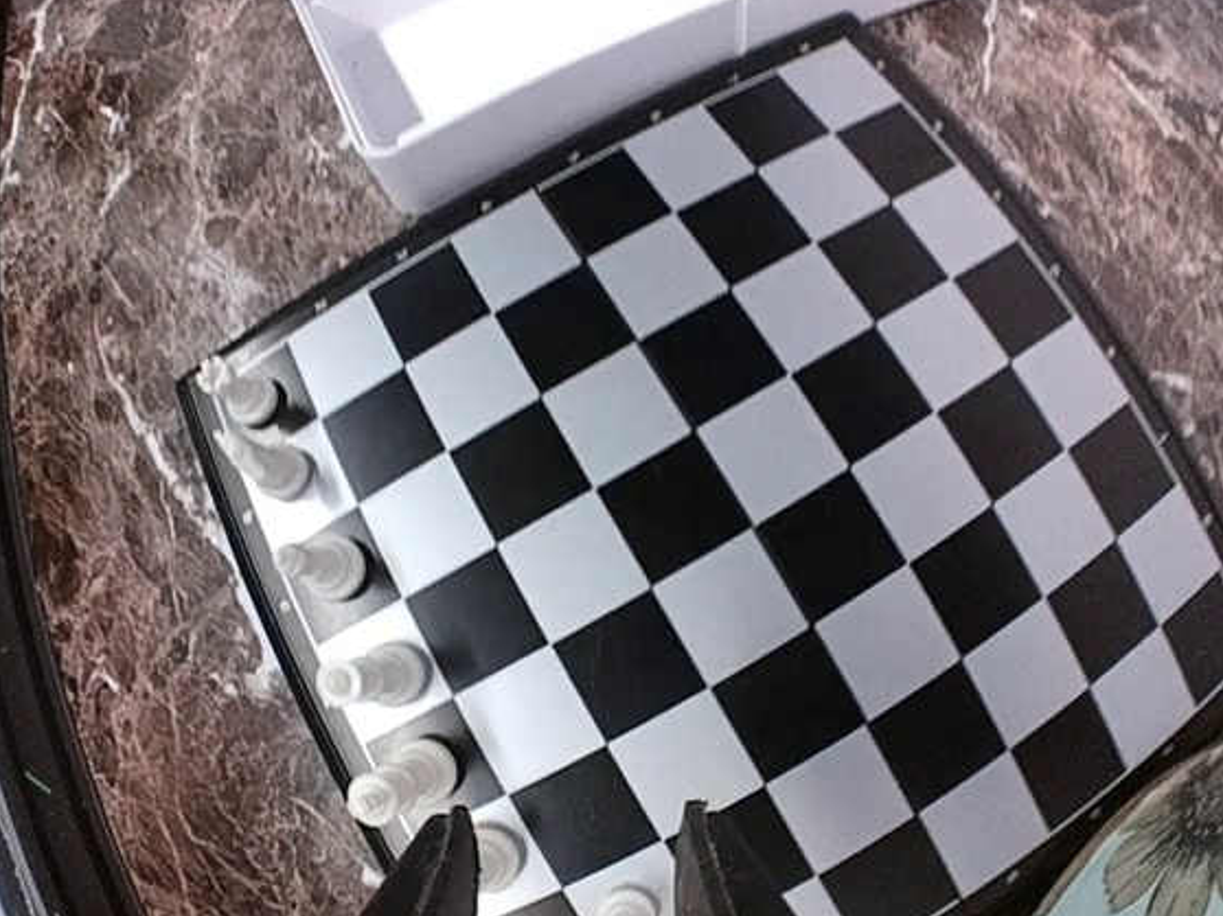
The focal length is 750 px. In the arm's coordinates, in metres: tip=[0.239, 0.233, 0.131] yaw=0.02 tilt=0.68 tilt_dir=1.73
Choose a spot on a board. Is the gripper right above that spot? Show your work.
Board: pixel (726, 489)
Going straight down, the gripper lands at: (621, 746)
Gap right in the image ≈ 0.030 m
Gap up in the image ≈ 0.069 m
Image right, in the arm's axes = (cos(yaw), sin(yaw)) = (cos(0.02), sin(0.02)) = (1.000, 0.020)
Image up, in the arm's axes = (-sin(yaw), cos(yaw)) = (-0.020, 1.000)
Move = gap right * image right + gap up * image up = 0.030 * (1.000, 0.020) + 0.069 * (-0.020, 1.000) = (0.029, 0.070) m
Goal = tip + move = (0.239, 0.233) + (0.029, 0.070) = (0.268, 0.303) m
Distance to move = sqrt(0.029^2 + 0.070^2) = 0.076 m
Lined up (within 0.02 m)? 0.076 >= 0.02, so no
